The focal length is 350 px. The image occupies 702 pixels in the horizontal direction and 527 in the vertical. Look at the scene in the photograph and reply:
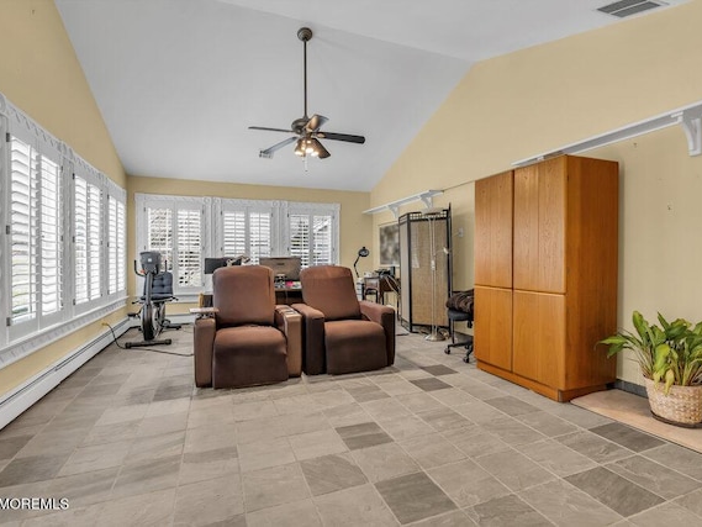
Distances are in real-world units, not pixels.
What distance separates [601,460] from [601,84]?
3.23 metres

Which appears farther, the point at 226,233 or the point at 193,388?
the point at 226,233

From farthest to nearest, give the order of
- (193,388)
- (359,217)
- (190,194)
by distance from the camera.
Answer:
1. (359,217)
2. (190,194)
3. (193,388)

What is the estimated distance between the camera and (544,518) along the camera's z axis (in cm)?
168

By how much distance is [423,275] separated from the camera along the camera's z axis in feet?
18.5

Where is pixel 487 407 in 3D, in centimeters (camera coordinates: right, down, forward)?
(112, 119, 293)

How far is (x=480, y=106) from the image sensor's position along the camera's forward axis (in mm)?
4831

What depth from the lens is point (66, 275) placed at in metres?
3.59

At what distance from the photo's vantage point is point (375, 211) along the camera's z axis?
7.88 m

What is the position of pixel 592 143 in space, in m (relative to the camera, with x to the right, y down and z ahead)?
(2.28, -1.13, 3.39)

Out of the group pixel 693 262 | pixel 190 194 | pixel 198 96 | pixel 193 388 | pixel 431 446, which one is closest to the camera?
pixel 431 446

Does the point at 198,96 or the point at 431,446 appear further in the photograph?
the point at 198,96

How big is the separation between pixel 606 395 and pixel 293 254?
5728 mm

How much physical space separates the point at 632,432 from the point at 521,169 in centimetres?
228

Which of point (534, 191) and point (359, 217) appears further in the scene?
point (359, 217)

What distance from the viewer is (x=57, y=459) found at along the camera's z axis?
6.95 ft

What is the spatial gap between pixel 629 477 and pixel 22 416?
4.19 metres

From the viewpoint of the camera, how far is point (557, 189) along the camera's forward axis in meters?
3.04

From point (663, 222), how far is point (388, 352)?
2738 millimetres

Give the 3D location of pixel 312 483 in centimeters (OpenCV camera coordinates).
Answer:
(-21, 121, 193)

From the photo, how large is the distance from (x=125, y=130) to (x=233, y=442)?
197 inches

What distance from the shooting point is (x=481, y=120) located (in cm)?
483

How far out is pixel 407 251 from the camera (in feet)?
19.2
